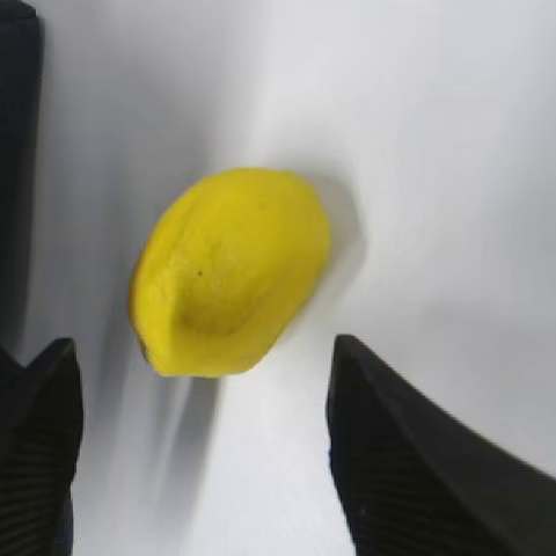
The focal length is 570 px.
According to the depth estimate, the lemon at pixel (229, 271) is 0.141 m from the camera.
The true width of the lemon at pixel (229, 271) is 0.065 m.
